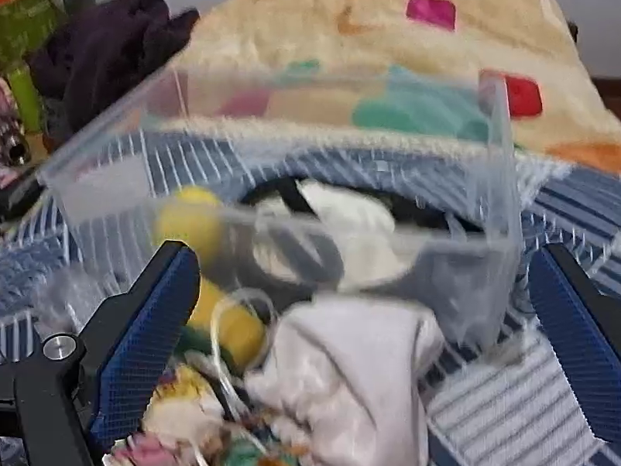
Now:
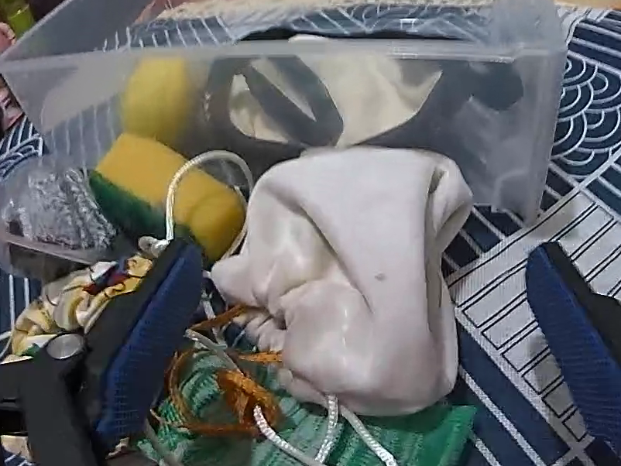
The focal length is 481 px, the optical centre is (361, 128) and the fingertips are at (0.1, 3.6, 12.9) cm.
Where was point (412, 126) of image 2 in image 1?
[402, 280]
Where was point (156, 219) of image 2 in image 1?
[196, 338]
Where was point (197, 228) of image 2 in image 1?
[232, 347]
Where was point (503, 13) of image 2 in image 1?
[480, 170]
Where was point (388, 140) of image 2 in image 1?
[383, 290]
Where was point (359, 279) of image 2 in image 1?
[364, 399]
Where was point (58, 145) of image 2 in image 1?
[84, 242]
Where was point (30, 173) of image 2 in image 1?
[73, 277]
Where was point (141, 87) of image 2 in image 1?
[175, 216]
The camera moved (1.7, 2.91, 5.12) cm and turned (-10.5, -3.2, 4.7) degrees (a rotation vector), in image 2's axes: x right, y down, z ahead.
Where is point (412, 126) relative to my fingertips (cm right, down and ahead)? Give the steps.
Match in image 1: (402, 280)
Lens distortion: too large to triangulate
Estimated depth ≈ 15.6 cm
Right of the camera = (x - centre x) * depth / focal length = (412 - 361) * 15.6 / 481 = 1.7 cm
Down from the camera = (y - centre y) * depth / focal length = (126 - 128) * 15.6 / 481 = -0.1 cm
From the fingertips = (right, down, depth) - fingertips = (1.7, -0.1, 15.6) - (0.1, 3.6, 12.9) = (1.6, -3.7, 2.7) cm
Between the fingers? no
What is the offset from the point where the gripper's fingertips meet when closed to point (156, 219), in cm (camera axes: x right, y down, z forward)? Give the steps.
Match in image 1: (196, 338)
Lens distortion: significant, but it mostly cancels in the depth
Corrected for the turn = (196, 338) rotated by (10.5, 3.2, -4.7) degrees = (247, 248)
Disparity in x = 247 - 156 = 91 px
Pixels from centre = 247 - 361 = -114 px
Depth = (focal length * move right - pixels from centre * move ahead) / disparity = (481 * 1.7 - (-114) * 5.12) / 91 = (817.7 - (-583.68)) / 91 = 1401.38 / 91 = 15.4 cm
Right of the camera ≈ -7.1 cm
Down from the camera ≈ 3.2 cm
From the fingertips = (right, down, depth) - fingertips = (-7.1, 3.2, 15.4) - (0.1, 3.6, 12.9) = (-7.2, -0.4, 2.5) cm
Between the fingers? no
